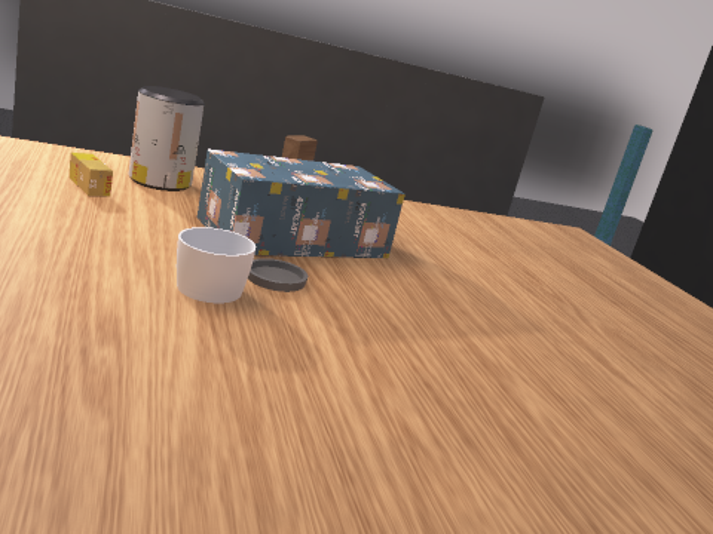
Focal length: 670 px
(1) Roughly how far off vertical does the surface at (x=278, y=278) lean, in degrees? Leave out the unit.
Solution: 83
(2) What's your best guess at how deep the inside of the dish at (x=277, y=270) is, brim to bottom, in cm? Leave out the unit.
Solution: 0.7
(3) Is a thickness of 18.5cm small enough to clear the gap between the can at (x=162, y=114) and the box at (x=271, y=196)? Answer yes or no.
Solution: no
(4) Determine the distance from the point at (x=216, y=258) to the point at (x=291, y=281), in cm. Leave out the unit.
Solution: 10.9
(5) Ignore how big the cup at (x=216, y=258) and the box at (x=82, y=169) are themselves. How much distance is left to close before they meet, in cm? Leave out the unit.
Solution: 20.7
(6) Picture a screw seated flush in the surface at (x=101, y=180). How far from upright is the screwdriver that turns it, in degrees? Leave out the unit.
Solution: 90
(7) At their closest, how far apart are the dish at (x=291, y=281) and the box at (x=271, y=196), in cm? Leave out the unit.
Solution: 2.7
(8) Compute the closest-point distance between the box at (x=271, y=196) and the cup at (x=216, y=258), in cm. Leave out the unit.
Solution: 5.8
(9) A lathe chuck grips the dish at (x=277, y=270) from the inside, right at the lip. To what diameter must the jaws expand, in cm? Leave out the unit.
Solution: 5.0
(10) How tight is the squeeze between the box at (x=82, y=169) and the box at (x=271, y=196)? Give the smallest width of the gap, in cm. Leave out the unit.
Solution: 9.6
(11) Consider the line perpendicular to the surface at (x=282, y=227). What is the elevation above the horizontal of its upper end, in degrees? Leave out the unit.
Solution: 0
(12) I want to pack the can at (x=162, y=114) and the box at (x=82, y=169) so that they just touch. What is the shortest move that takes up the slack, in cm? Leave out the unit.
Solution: 4.5
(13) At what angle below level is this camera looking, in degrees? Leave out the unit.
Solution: 20
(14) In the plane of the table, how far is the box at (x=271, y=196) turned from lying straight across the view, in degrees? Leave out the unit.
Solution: 30
